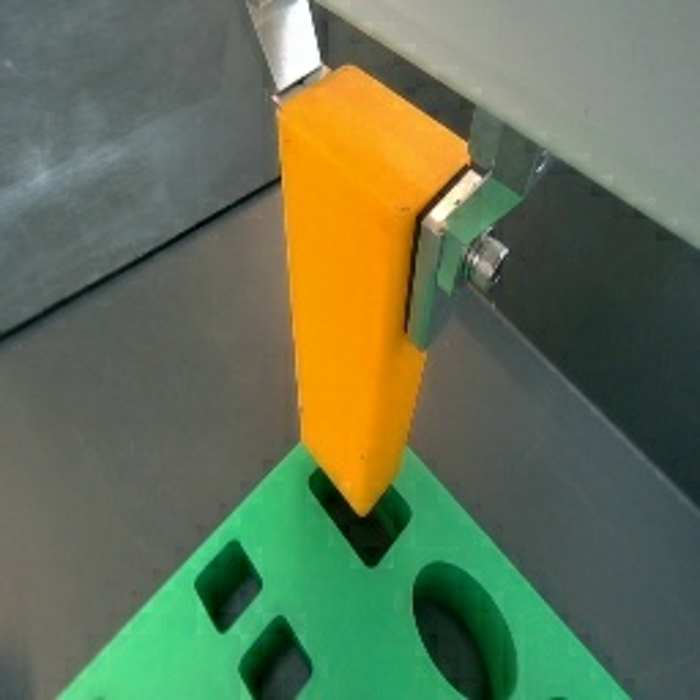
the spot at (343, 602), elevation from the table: 4.9 centimetres
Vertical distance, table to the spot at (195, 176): 2.4 centimetres
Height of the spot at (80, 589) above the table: 0.0 centimetres
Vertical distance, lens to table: 27.5 centimetres
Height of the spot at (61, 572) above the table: 0.0 centimetres
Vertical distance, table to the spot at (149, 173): 3.6 centimetres
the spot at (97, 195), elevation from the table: 3.8 centimetres
